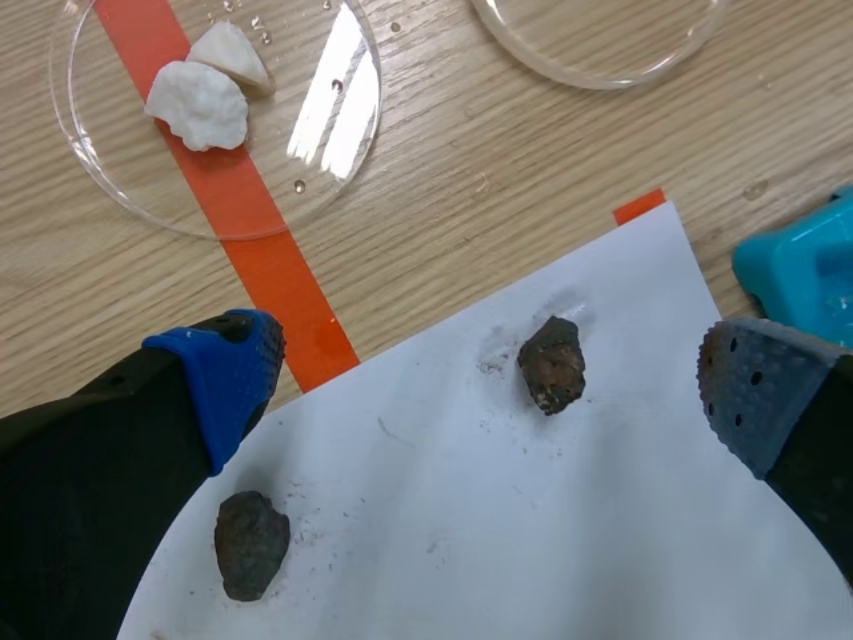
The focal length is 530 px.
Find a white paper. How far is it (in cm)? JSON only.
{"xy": [533, 534], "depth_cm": 17.1}
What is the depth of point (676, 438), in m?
0.177
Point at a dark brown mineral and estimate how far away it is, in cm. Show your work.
Location: (551, 363)
Endpoints: (543, 324), (560, 411)
Size in the image = √((560 - 543)² + (411 - 324)²) = 89 px
Physical size ≈ 2.7 cm
Depth = focal length · physical size / size in the image = 530 · 2.7 / 89 = 16.1 cm
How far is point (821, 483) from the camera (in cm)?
7.8
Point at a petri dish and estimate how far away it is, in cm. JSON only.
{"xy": [320, 147], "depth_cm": 16.1}
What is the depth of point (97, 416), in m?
0.067
